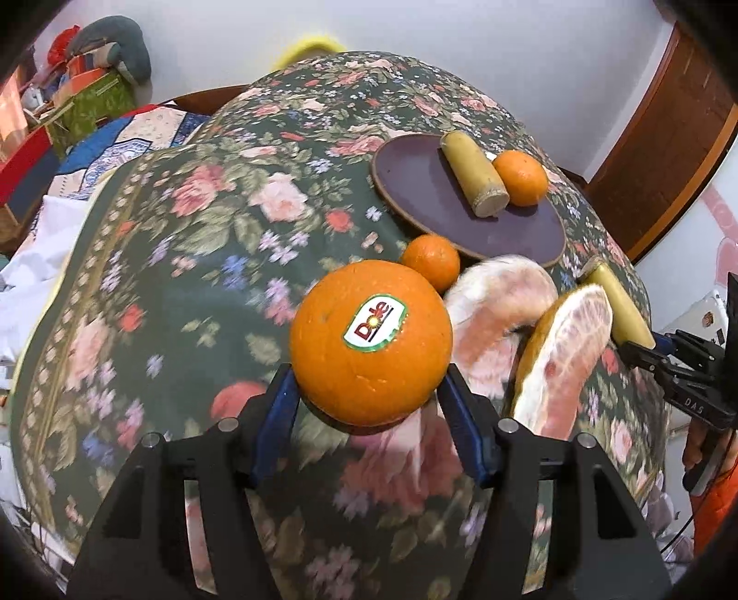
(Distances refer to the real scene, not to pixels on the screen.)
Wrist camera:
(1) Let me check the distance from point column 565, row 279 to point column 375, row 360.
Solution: 213 mm
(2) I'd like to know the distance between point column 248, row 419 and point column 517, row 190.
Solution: 270 mm
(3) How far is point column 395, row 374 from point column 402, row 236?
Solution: 128 mm
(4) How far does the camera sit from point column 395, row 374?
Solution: 90 mm
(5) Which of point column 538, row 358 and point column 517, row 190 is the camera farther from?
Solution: Point column 517, row 190
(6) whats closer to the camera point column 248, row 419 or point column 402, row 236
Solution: Point column 248, row 419
